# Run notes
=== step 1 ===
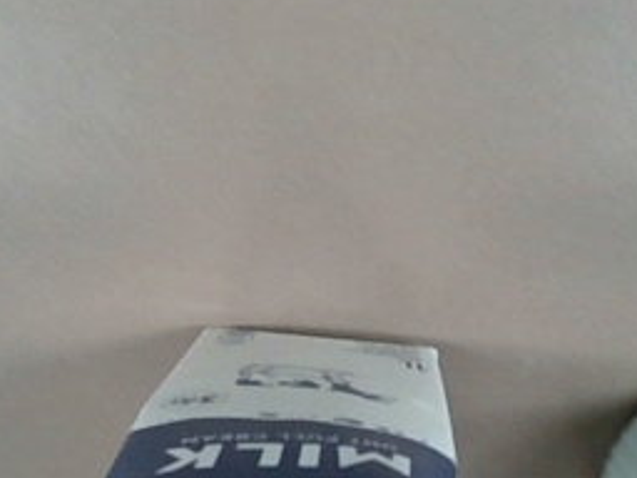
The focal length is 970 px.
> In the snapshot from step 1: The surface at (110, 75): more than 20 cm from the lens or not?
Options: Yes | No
Yes
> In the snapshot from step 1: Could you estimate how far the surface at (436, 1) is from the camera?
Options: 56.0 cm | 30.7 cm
30.7 cm
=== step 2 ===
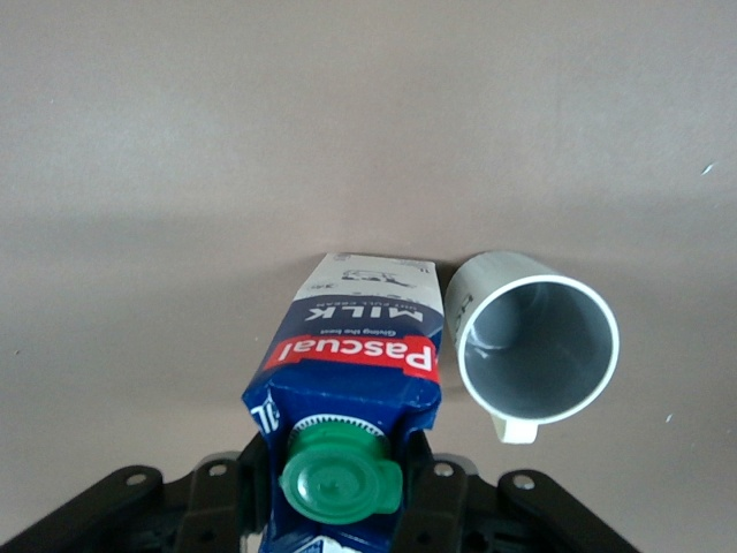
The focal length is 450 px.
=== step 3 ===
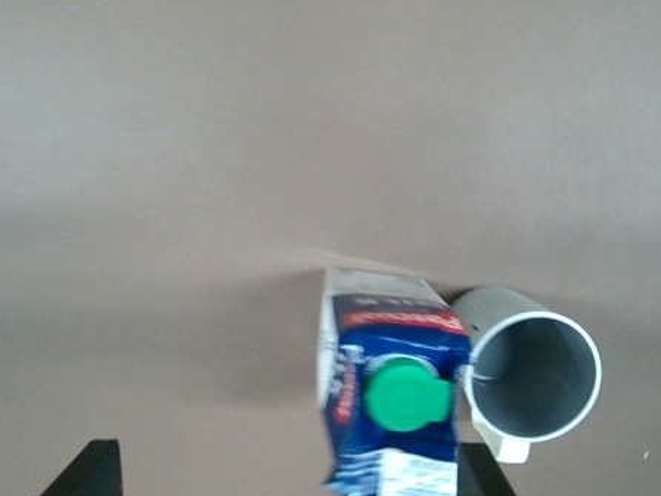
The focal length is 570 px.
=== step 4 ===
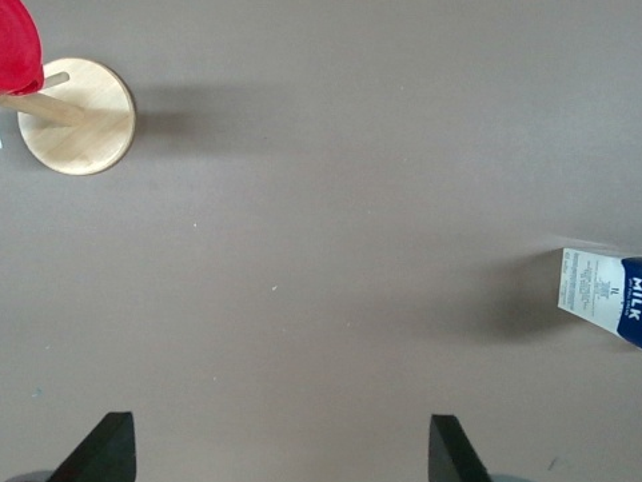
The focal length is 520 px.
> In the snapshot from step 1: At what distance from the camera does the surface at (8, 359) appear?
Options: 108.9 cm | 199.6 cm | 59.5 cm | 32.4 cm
32.4 cm
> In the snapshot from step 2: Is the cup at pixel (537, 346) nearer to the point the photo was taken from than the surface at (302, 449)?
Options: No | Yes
No
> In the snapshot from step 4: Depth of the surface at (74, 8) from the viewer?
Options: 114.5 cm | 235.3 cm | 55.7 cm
55.7 cm
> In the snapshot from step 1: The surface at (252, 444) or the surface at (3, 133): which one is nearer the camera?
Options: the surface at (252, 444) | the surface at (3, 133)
the surface at (252, 444)
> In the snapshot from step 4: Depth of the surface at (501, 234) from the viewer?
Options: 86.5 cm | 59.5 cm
59.5 cm
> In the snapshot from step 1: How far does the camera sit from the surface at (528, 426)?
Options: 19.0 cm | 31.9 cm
31.9 cm
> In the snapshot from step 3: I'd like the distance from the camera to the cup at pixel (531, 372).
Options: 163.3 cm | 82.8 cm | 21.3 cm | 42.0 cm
42.0 cm
